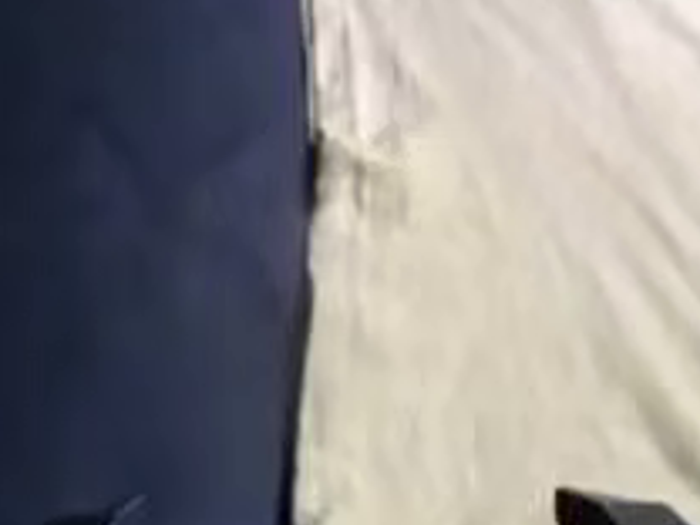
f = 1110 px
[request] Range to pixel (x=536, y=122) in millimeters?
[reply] 444
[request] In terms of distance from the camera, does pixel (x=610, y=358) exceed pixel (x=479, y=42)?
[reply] No.
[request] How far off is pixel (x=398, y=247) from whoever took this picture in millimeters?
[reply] 368
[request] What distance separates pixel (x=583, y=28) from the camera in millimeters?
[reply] 513
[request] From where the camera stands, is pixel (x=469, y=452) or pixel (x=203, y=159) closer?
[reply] pixel (x=469, y=452)
